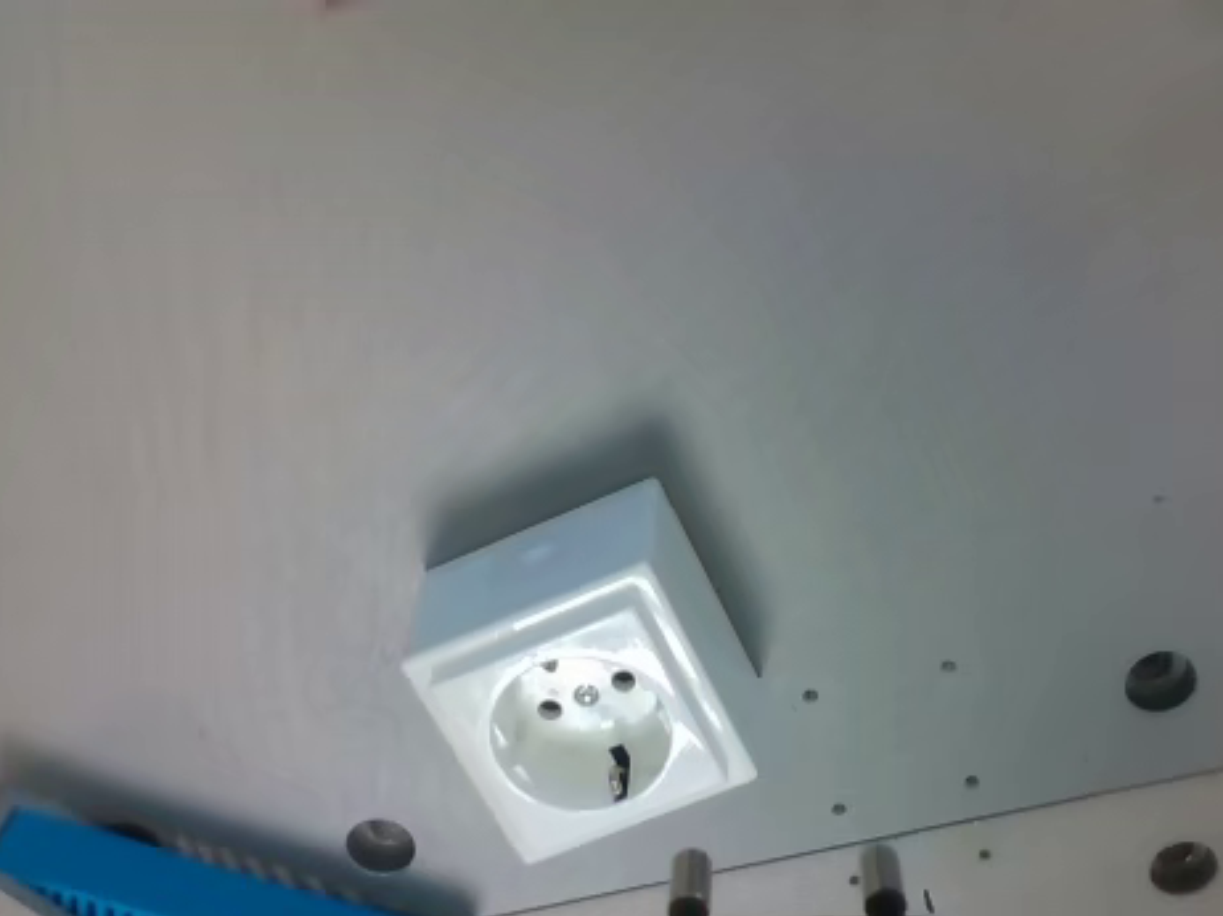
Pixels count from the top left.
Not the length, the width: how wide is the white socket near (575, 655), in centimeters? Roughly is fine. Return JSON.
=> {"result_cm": 7}
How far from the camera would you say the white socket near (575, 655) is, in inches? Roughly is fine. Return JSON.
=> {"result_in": 14}
